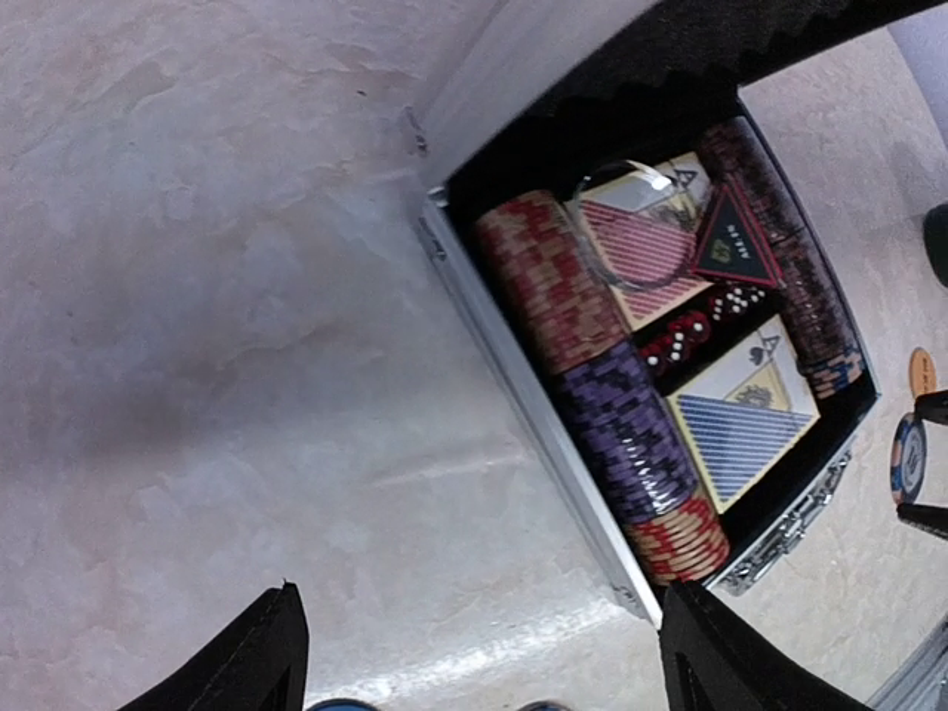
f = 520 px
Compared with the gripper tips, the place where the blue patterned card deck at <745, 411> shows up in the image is higher.
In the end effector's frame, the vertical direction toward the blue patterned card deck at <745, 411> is down.
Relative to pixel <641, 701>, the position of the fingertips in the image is higher.
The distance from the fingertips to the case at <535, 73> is 113 mm.
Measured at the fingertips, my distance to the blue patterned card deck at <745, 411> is 189 mm.
